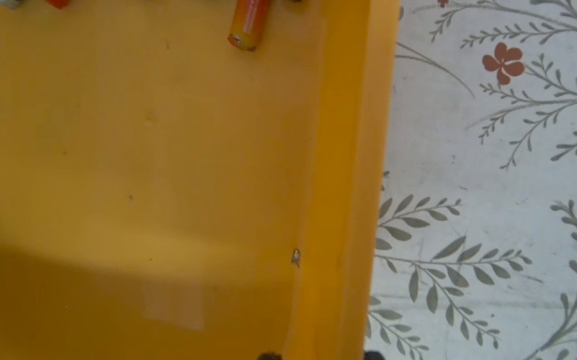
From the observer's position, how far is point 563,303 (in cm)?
11.2

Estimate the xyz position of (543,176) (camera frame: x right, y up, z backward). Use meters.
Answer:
(0.100, 0.002, -0.111)

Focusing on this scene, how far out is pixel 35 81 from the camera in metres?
0.14

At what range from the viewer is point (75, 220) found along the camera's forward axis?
14.4 cm

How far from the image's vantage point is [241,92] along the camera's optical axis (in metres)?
0.13

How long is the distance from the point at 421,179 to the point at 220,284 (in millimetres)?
92

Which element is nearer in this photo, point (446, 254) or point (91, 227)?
point (446, 254)

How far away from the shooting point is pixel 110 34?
5.43 inches

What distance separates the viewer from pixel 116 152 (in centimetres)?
14.0

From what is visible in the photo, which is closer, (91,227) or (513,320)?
(513,320)

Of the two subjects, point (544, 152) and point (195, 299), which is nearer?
point (544, 152)

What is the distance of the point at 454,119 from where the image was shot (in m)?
0.12

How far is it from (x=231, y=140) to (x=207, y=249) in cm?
4.3

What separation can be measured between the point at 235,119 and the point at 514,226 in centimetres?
11.9

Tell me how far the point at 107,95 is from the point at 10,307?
0.10 metres

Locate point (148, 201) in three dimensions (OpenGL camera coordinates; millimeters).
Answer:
(-56, -9, -139)

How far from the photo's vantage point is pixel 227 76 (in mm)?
132

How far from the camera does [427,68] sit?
0.12 meters

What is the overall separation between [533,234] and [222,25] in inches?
5.77

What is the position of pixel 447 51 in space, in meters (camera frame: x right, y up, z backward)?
(0.061, 0.047, -0.116)
